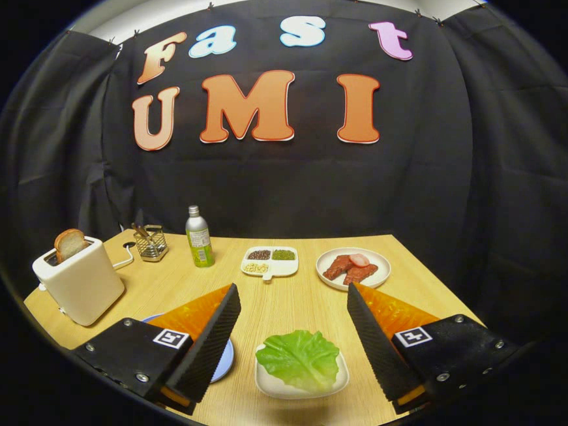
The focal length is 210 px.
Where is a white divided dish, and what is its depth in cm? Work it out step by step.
Location: (270, 262)
Edge pixels: (241, 263), (298, 263)
Span in pixels = 298 - 241 = 57 px
True span ≈ 15.7 cm
Depth = focal length × true span / span in pixels = 210 × 15.7 / 57 = 57.8 cm
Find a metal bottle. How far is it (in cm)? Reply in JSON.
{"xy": [199, 237], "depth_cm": 51.5}
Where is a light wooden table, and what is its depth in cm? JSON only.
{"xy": [289, 299], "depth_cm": 42.4}
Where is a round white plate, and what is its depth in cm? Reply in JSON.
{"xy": [353, 267], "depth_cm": 50.9}
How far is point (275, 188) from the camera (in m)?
0.782
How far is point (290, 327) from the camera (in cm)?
33.5
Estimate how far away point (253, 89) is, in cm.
66.9
